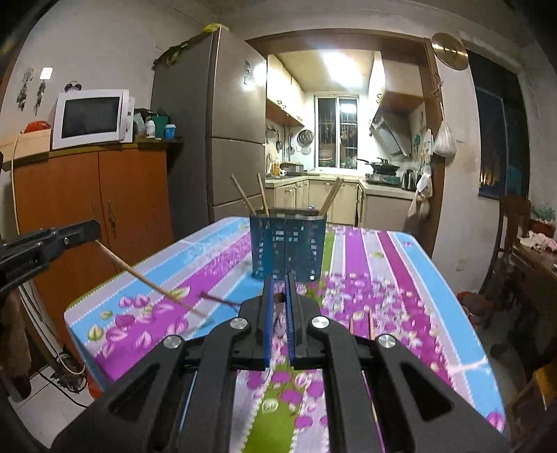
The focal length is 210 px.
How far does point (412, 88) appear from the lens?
49.04 inches

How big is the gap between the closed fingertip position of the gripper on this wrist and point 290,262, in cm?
28.9

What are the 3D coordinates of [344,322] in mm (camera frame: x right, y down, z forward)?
(104, 150, 312)

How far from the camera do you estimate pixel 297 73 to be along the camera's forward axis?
2.431 meters

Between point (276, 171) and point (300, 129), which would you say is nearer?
point (276, 171)

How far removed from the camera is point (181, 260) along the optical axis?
519 millimetres

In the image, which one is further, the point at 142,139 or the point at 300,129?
the point at 300,129

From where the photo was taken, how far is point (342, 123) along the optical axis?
3.325 metres

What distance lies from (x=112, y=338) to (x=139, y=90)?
147.9cm

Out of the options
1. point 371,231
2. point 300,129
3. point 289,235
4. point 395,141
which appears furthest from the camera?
point 300,129

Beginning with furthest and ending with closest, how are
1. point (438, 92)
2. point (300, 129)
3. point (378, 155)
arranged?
point (300, 129)
point (378, 155)
point (438, 92)

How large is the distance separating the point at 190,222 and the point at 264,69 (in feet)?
3.851

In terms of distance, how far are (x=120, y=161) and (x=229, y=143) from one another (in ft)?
1.900

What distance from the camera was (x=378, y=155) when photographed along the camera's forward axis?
3.134 meters

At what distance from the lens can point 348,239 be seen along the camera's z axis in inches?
26.29

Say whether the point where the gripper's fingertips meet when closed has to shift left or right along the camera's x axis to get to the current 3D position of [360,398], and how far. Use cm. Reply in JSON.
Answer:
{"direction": "right", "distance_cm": 2.1}

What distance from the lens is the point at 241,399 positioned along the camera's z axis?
18.3 cm

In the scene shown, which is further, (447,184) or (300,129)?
(300,129)

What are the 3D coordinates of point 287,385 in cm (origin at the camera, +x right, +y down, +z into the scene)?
(0.9, 18.5, 20.6)

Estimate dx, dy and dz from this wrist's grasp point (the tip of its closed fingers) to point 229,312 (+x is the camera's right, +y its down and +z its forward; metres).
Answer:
(-0.088, 0.104, 0.211)

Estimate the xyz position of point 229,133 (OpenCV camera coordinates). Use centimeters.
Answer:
(-27.5, -52.3, 105.1)

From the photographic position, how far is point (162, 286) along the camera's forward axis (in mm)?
397

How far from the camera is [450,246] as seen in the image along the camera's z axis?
1255mm

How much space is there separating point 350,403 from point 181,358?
0.188ft

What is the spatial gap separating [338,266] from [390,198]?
1.382 metres

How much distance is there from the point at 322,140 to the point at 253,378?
3.835 metres

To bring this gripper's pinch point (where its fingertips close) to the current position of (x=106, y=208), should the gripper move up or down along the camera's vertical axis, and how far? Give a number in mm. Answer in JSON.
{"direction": "up", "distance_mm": 128}
